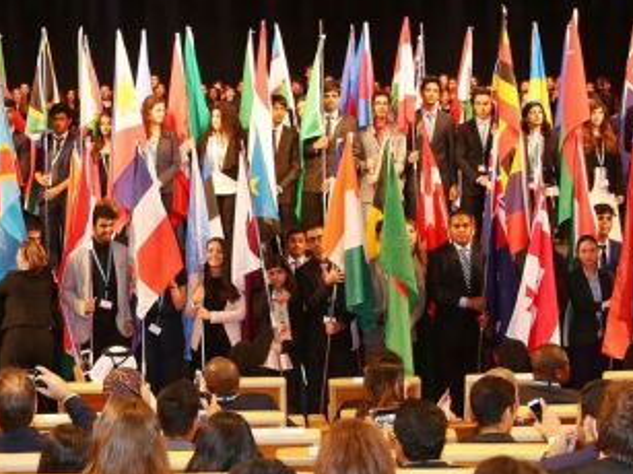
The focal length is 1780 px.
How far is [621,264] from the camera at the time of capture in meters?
13.0

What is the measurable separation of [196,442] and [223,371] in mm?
2434

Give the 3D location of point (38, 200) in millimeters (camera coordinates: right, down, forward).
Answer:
(-2504, -325, 15944)

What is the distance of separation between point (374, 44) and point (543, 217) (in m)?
12.6

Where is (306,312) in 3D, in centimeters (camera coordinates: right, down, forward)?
(-8, 57, 1363)

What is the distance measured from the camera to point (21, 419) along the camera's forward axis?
8.22 metres

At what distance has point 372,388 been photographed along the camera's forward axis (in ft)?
31.0

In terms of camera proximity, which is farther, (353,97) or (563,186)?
(353,97)

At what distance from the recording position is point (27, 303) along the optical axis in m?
13.0

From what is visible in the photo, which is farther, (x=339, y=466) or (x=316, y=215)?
(x=316, y=215)

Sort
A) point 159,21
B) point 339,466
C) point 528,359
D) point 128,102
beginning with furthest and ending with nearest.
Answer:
point 159,21
point 128,102
point 528,359
point 339,466

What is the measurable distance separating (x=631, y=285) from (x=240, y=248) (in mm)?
2855

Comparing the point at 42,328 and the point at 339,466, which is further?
the point at 42,328

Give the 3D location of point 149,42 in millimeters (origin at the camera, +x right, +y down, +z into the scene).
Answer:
(-2414, -2820, 25698)

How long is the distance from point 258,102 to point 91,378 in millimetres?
4343

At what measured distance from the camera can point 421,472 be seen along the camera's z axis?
675 cm

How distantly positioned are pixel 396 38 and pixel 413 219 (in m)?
10.4

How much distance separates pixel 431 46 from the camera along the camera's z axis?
25.6 meters

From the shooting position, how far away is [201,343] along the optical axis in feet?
44.4

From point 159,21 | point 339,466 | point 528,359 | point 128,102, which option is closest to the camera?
point 339,466

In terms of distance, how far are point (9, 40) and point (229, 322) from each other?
520 inches

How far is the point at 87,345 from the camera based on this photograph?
13500 millimetres

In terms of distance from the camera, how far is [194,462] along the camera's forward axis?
287 inches
